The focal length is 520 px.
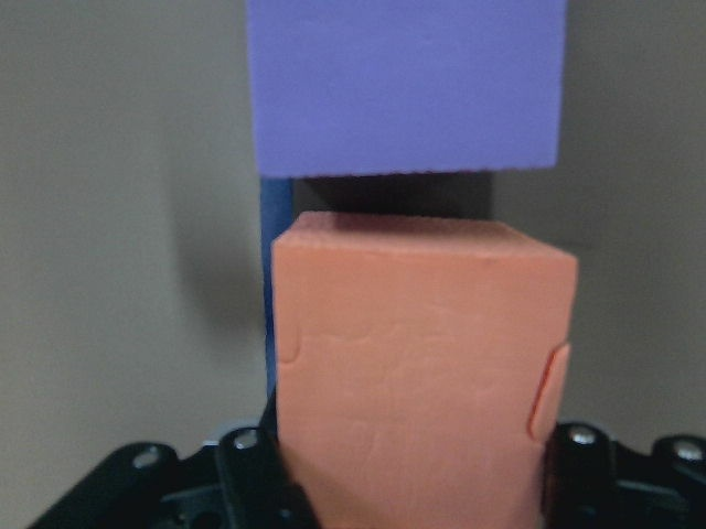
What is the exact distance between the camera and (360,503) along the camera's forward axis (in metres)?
0.109

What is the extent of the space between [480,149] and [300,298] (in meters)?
0.045

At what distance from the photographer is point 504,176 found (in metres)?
0.161

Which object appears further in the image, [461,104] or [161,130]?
[161,130]

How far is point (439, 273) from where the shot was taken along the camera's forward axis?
0.315 ft

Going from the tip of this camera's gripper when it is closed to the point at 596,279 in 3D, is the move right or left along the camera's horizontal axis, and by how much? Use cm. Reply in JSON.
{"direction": "right", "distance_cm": 6.6}

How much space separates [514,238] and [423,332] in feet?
0.110

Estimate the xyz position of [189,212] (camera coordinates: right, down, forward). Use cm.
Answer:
(-5.4, -1.6, 16.0)

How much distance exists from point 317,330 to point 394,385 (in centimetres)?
1.9

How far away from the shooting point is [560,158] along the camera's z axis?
16.0 cm

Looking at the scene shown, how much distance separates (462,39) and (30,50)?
12.8 cm

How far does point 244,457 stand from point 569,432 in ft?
0.218

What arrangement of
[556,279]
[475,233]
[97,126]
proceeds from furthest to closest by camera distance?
[97,126]
[475,233]
[556,279]

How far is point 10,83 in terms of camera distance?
15.1 cm

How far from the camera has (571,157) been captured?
0.526 feet

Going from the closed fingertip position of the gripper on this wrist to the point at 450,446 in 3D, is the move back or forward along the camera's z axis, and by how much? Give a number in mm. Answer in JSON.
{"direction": "back", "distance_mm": 55}

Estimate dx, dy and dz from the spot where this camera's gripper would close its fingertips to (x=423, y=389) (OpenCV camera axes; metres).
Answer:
(0.001, -0.014, -0.058)

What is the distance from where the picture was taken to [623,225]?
0.165m

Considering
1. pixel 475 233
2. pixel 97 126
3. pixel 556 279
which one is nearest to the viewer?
pixel 556 279

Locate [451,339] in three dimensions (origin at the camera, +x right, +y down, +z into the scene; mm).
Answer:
(17, 15, 99)

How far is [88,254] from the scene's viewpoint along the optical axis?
16.3 cm

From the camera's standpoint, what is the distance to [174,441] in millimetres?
178

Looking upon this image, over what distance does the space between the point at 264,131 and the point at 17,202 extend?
105 millimetres

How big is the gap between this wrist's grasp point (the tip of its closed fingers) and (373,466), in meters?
0.054

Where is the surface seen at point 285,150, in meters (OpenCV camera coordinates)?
(-0.015, -0.022, 0.101)

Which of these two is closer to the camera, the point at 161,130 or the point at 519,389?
the point at 519,389

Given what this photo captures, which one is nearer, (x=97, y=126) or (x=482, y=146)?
(x=482, y=146)
